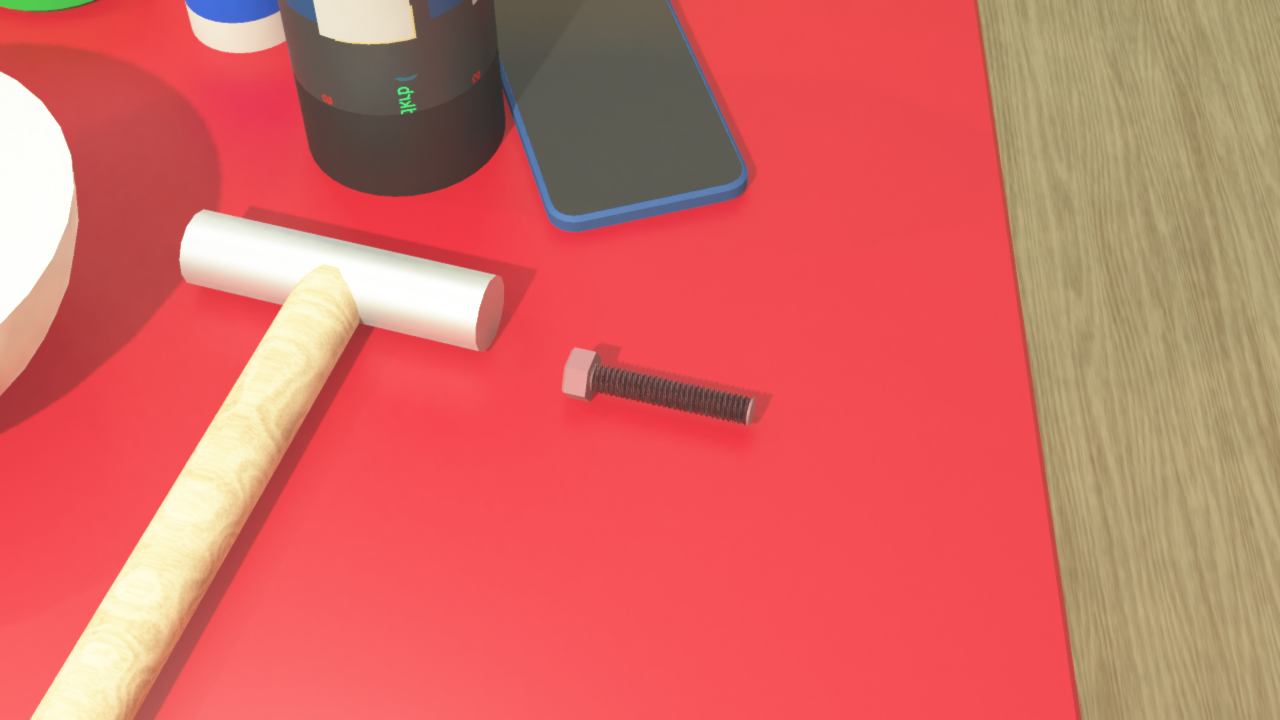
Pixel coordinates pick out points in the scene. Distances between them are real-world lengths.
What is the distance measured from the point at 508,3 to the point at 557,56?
0.130ft

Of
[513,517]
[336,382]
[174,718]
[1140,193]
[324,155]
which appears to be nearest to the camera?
[174,718]

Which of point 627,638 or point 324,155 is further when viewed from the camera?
point 324,155

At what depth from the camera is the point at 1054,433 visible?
1.790m

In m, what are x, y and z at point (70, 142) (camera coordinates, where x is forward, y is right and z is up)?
(0.712, -0.218, 0.083)

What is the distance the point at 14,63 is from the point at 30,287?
213 mm

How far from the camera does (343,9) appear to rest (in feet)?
2.046

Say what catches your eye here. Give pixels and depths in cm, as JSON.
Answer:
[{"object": "bolt", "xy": [650, 389], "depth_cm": 61.0}]

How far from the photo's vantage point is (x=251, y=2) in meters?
0.728

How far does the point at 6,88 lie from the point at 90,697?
0.738 feet

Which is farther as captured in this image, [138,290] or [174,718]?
[138,290]

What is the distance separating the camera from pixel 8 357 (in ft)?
1.870

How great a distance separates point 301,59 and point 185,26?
124mm

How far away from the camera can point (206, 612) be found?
1.867ft

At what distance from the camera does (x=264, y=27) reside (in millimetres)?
738

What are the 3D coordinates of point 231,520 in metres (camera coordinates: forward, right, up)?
(0.570, -0.125, -0.049)

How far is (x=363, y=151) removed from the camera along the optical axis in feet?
2.208

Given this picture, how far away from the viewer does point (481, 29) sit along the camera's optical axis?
657 millimetres
